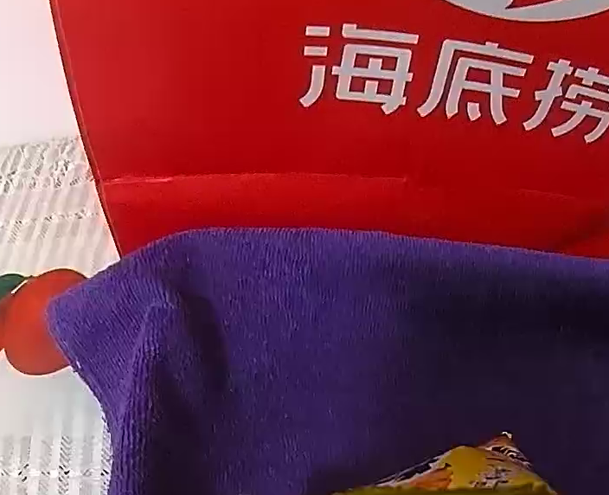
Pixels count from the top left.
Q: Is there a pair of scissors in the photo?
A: No, there isn't.
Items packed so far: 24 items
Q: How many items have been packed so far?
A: 24 items
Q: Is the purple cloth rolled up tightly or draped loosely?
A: Draped loosely
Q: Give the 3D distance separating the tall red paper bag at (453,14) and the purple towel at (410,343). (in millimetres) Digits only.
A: 101
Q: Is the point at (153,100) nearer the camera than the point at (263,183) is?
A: Yes
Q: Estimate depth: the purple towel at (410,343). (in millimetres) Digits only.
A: 166
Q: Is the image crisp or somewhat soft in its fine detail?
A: Somewhat soft
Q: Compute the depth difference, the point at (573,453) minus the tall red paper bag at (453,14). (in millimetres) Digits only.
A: 25
